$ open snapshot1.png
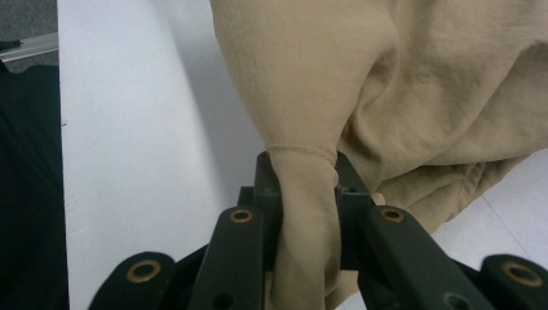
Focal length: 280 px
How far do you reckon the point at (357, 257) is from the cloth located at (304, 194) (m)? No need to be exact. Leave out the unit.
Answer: 0.02
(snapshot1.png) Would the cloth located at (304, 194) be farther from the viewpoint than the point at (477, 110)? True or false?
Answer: false
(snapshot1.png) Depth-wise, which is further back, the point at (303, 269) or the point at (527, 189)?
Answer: point at (527, 189)
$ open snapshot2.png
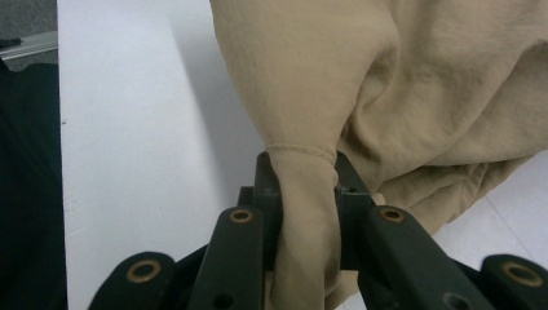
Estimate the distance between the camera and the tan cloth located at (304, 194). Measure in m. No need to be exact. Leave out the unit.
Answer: 0.08
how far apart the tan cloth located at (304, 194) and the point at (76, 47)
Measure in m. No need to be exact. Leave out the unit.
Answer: 0.19
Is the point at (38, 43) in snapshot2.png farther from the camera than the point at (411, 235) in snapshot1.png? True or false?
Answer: true
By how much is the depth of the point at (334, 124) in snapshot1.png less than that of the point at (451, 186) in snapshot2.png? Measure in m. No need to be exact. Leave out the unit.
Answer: 0.04
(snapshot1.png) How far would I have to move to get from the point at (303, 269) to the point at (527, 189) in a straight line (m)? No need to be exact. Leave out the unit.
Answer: 0.15
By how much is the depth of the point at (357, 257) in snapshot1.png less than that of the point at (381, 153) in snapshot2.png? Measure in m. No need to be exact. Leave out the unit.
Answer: 0.03
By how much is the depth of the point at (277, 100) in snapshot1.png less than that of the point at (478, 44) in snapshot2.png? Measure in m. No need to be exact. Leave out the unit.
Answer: 0.03
